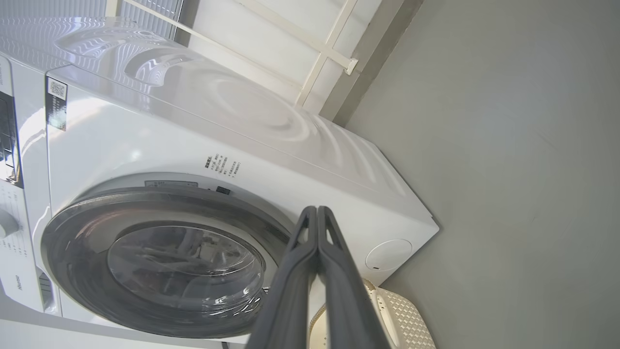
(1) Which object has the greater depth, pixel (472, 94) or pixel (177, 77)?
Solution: pixel (472, 94)
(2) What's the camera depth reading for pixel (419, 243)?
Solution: 19.3 inches
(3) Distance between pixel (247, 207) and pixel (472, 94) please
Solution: 22.2 inches
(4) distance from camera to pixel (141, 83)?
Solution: 13.3 inches
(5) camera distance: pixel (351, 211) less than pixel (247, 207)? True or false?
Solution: false
